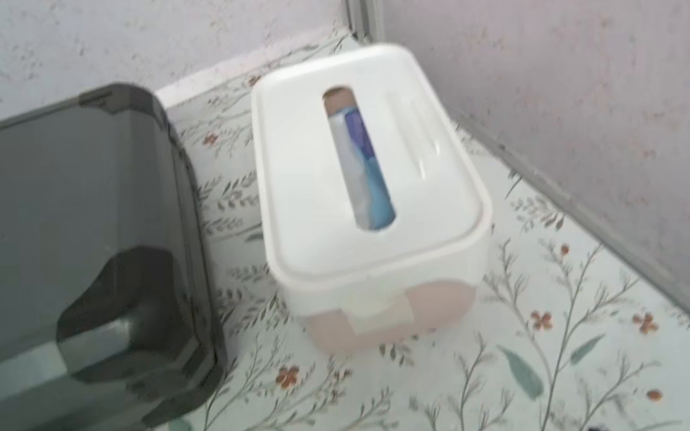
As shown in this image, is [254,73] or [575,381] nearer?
[575,381]

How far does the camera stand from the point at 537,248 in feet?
1.01

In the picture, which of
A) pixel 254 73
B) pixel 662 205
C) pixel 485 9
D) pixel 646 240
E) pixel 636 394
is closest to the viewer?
pixel 636 394

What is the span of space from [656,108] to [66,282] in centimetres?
37.1

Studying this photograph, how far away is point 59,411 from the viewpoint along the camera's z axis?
0.23m

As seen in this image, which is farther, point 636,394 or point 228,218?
point 228,218

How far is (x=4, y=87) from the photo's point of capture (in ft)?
1.47

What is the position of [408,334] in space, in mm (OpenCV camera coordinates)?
(41, 70, 277)

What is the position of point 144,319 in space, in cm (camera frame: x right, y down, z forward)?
(-9.5, 4.7, 21.9)

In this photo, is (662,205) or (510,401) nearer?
(510,401)

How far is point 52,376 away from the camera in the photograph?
214 millimetres

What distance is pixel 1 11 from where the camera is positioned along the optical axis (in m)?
0.41

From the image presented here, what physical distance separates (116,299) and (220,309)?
0.11 metres

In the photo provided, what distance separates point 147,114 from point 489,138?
1.073ft

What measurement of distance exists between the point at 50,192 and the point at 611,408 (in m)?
0.35

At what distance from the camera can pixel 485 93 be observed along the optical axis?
0.44m

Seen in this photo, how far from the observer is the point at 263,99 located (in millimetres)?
324

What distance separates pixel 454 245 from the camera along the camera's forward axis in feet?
0.72

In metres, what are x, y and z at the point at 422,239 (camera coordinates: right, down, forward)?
(0.042, 0.011, 0.229)

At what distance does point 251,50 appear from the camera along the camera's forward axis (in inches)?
21.31

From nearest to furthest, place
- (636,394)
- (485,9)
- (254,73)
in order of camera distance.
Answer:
(636,394), (485,9), (254,73)

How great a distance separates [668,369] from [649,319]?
30 mm

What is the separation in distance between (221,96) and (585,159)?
1.216ft
